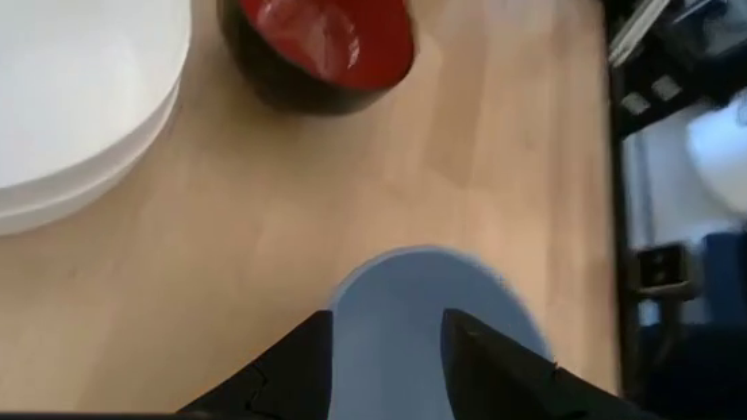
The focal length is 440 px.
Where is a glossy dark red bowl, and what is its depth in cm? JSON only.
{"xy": [324, 51], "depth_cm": 26.1}
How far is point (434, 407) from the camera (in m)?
0.25
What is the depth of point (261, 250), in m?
0.24
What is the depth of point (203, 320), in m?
0.21
